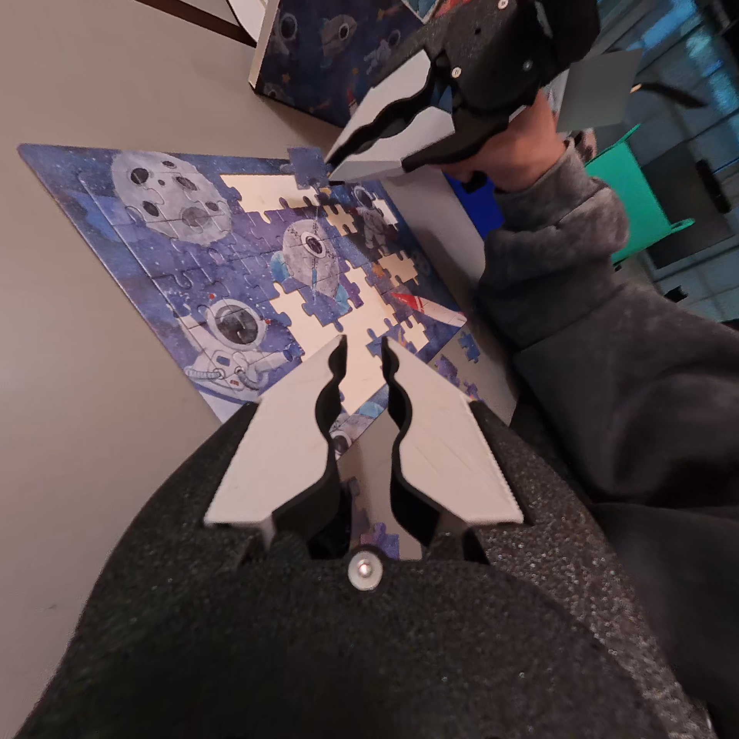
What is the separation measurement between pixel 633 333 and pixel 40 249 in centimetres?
46.5

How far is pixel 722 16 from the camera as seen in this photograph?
3823mm

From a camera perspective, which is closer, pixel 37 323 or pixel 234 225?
pixel 37 323

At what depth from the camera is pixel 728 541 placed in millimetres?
229

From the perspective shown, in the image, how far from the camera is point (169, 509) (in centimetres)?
6.5

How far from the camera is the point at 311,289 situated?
0.229 meters

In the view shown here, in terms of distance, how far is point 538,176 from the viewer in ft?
0.864

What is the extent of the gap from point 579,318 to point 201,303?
1.218ft

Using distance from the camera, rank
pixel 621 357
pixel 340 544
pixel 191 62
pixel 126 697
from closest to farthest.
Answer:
pixel 126 697, pixel 340 544, pixel 191 62, pixel 621 357

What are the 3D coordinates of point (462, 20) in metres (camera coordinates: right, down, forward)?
(0.060, -0.227, 0.202)

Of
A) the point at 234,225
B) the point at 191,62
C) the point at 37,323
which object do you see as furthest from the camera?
the point at 191,62

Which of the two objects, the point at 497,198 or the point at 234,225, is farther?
the point at 497,198

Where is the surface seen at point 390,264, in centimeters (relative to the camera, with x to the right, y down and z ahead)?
(2.2, -10.6, 31.3)

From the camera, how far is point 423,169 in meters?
0.462

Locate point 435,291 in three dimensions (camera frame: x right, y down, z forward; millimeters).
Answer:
(75, -88, 352)

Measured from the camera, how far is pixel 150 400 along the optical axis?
141mm

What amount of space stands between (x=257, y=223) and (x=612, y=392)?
387 millimetres

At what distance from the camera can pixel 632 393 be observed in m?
0.335

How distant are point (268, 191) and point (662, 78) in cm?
700.5

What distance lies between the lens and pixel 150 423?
0.138 metres

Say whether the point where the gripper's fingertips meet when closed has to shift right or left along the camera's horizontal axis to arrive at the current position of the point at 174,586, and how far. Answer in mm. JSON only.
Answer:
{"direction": "left", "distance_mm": 33}

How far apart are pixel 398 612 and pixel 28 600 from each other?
13.2cm

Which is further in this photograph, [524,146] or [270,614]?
[524,146]

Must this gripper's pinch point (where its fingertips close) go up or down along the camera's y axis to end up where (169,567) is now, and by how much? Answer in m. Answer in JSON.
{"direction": "down", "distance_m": 0.050}

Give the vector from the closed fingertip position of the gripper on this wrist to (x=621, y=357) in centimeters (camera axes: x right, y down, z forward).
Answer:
(27.1, 0.1, 18.1)

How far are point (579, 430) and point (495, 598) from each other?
0.373 m

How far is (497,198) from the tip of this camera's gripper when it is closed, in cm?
24.2
